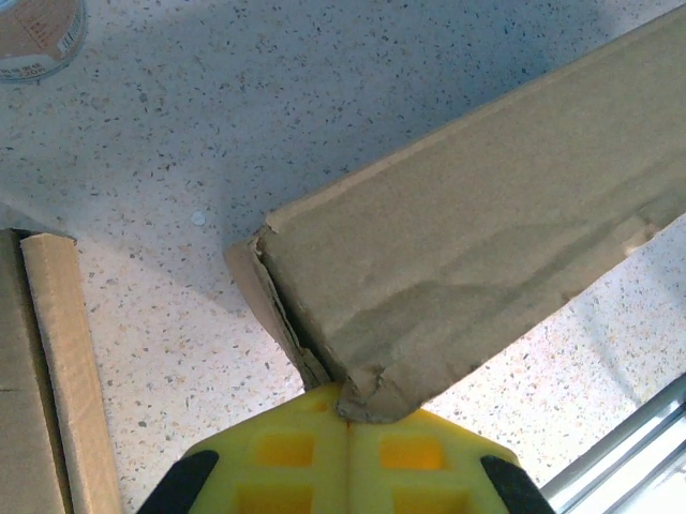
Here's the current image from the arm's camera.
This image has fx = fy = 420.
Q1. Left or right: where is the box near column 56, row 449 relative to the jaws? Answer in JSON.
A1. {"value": "left"}

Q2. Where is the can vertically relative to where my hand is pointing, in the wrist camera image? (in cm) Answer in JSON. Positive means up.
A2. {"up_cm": 7.8}

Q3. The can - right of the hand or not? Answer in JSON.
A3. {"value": false}

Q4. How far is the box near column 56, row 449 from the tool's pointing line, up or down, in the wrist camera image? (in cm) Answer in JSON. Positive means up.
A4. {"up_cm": -7.2}

